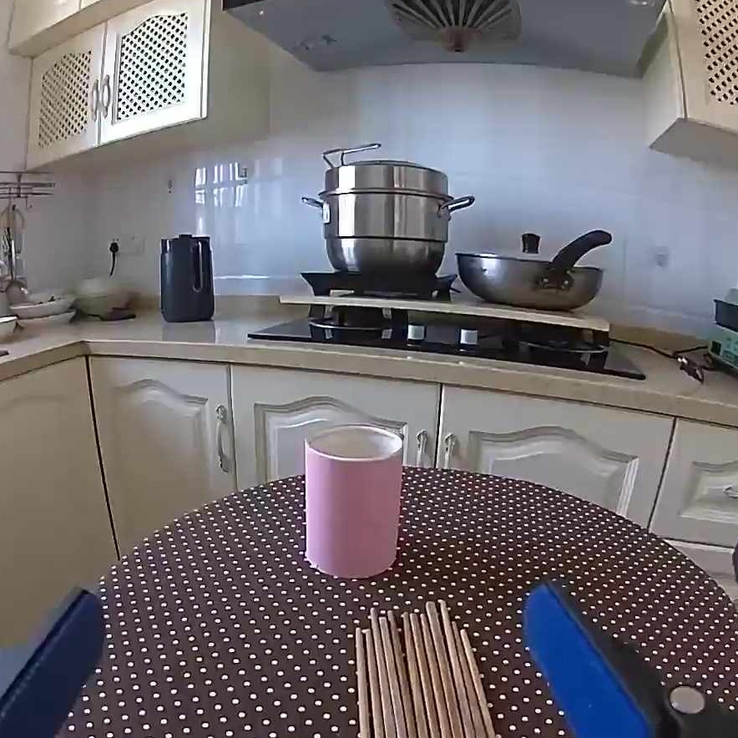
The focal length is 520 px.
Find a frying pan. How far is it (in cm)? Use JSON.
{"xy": [505, 280], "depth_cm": 89.8}
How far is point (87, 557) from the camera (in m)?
1.225
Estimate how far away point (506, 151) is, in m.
1.128
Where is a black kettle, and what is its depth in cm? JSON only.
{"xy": [184, 257], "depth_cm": 124.5}
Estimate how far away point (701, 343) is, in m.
1.068
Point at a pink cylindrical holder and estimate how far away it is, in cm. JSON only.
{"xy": [351, 464], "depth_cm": 39.3}
